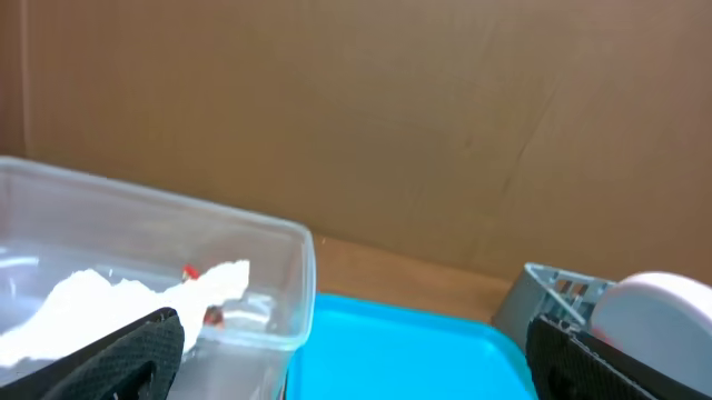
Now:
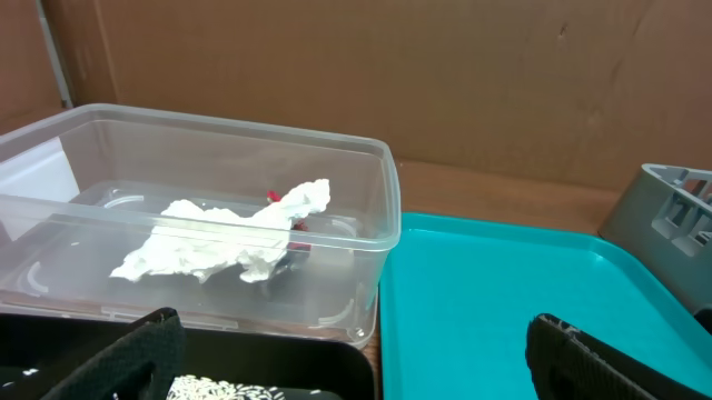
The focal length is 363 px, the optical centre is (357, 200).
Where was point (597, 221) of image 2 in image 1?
[493, 309]
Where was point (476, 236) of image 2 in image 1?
[385, 320]
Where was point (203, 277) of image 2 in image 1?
hidden
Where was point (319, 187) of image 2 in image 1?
[239, 270]
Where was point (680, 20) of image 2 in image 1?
[552, 150]
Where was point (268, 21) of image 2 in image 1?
[210, 93]
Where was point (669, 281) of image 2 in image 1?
hidden
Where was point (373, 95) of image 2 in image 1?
[303, 173]
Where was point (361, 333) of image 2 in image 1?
out of view
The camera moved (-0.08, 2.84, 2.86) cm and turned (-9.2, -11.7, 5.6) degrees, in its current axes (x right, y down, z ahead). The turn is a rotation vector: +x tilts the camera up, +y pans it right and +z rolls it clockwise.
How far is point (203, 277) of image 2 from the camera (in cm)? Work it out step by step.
Match in image 1: hidden, so can't triangulate
Depth by eye ≈ 26.9 cm
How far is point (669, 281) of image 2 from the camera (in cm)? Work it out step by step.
Match in image 1: hidden, so can't triangulate
Depth by eye ≈ 38.3 cm
